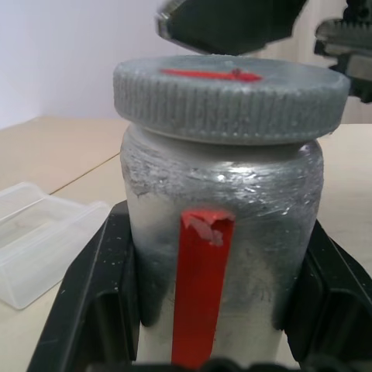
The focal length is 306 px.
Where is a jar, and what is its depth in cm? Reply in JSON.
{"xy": [224, 233], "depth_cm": 5.6}
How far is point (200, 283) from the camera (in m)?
0.060
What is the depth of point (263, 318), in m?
0.068
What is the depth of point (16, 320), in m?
0.191
